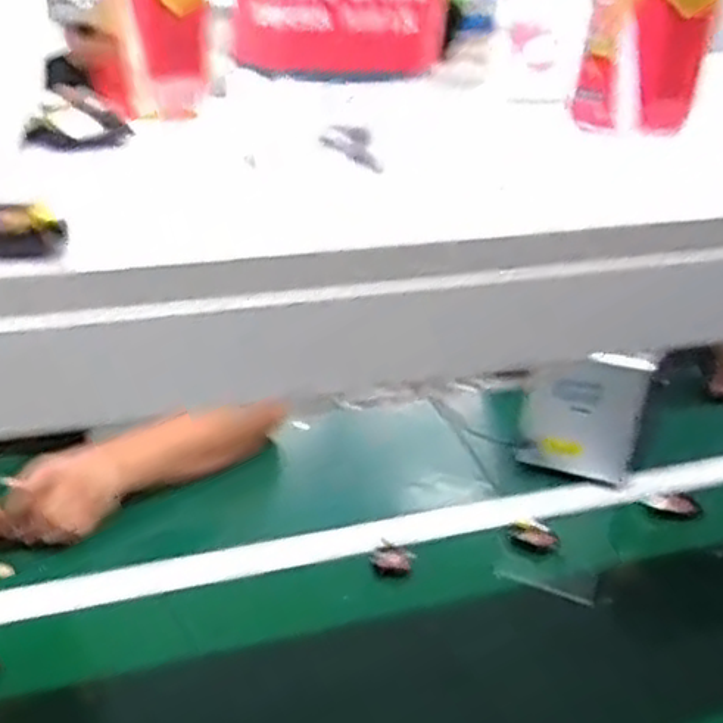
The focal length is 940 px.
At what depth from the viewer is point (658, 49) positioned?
24.47 inches

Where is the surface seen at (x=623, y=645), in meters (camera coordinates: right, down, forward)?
(0.443, 0.498, 1.640)

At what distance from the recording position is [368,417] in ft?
4.003

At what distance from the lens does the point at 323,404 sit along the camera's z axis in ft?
4.018

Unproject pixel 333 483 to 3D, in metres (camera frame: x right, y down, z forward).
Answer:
(-0.040, 0.164, 1.216)

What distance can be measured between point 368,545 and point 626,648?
0.860m

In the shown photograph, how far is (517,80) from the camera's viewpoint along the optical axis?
0.798m

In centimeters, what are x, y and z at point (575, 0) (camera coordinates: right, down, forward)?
(14.1, -24.2, 75.2)

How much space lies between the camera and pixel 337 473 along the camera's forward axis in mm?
1217

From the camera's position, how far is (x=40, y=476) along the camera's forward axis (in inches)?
34.51

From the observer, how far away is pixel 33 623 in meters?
0.755

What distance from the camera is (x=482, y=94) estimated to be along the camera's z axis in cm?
81.1

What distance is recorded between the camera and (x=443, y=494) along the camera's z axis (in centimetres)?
119.5
